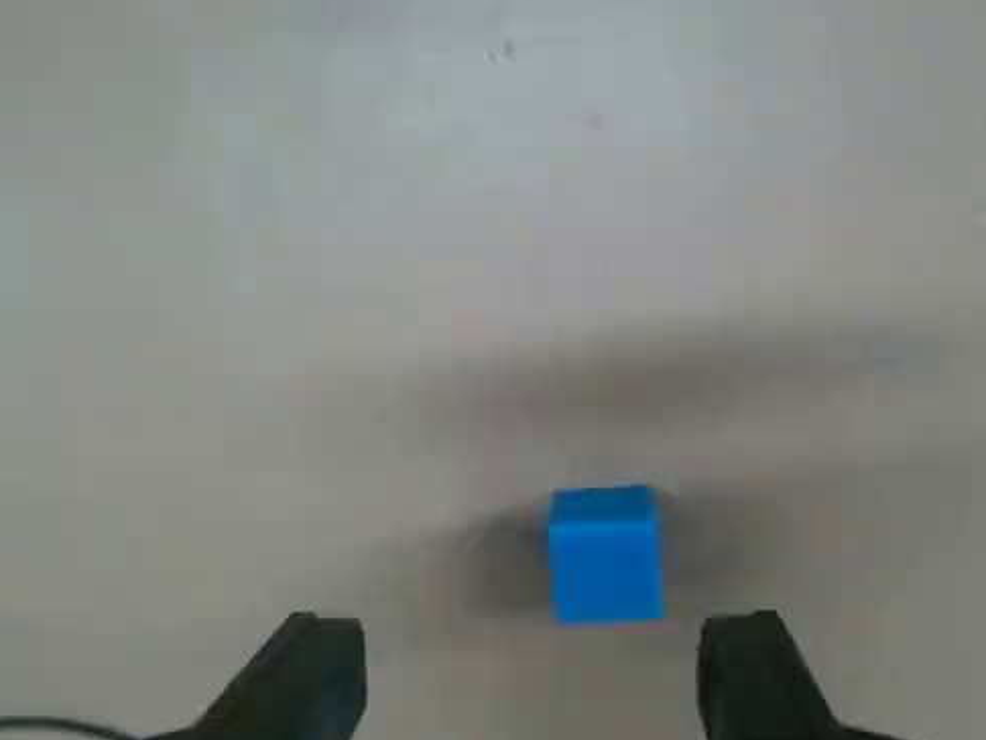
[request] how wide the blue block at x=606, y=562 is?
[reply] Somewhere near 1.4 inches.
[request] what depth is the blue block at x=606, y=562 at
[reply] The depth is 9.8 inches.
